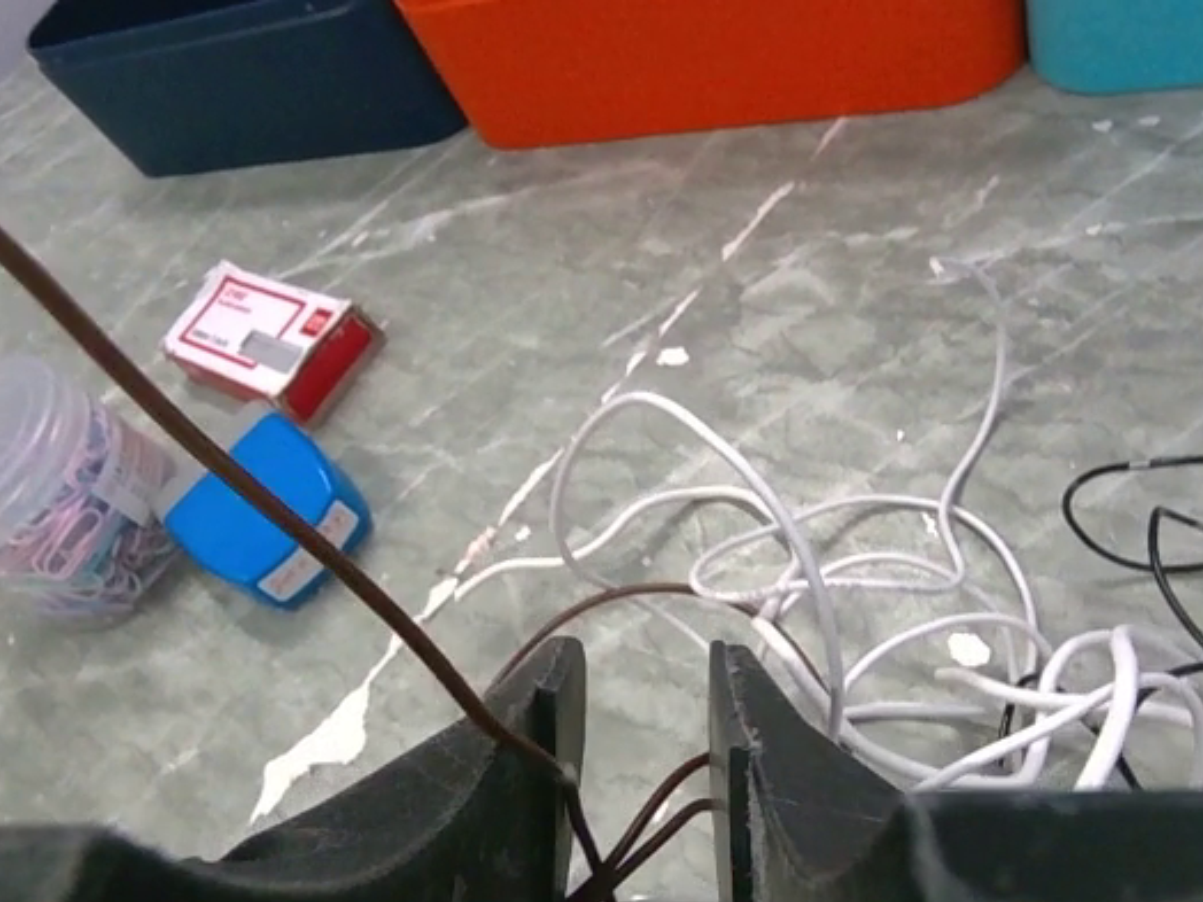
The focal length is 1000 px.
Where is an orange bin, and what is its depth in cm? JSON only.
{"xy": [568, 70], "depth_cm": 29.7}
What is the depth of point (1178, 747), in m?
0.17
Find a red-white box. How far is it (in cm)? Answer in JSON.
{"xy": [269, 343], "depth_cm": 30.0}
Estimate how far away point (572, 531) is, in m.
0.24
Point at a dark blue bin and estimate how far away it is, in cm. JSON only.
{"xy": [216, 81], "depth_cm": 35.2}
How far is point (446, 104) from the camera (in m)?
0.34
